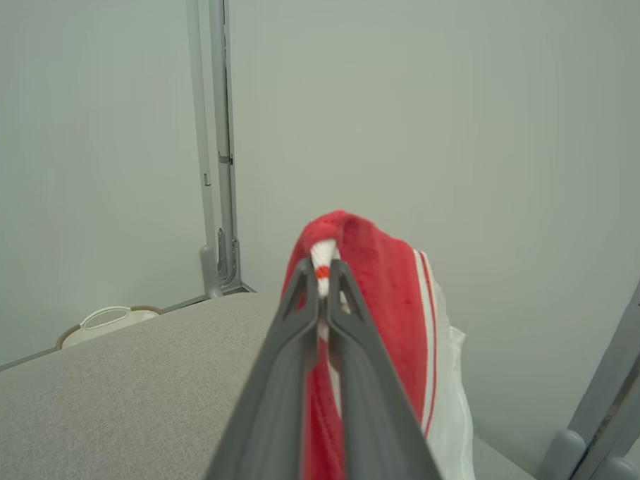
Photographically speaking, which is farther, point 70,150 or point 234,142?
point 234,142

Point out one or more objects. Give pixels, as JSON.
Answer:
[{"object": "garment", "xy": [380, 284]}]

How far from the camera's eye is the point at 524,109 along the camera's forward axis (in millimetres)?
482

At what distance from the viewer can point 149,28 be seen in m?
0.778

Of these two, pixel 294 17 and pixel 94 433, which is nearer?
pixel 94 433

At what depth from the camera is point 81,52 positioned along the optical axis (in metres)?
0.705

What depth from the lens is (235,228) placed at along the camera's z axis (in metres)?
1.129

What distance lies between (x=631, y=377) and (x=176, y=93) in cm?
104.7

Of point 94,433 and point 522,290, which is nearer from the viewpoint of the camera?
point 94,433

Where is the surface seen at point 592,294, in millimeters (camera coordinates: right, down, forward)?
(369, 75, 472)

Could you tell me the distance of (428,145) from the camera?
596mm

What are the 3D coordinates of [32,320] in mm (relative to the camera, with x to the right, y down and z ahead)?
(-696, 195, 802)

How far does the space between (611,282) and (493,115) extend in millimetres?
277

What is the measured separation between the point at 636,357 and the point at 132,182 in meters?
1.027

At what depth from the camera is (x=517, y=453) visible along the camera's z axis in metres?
0.598

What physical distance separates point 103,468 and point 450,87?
25.52 inches

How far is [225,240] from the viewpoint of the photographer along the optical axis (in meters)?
1.117

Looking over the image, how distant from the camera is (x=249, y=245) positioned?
1.091m
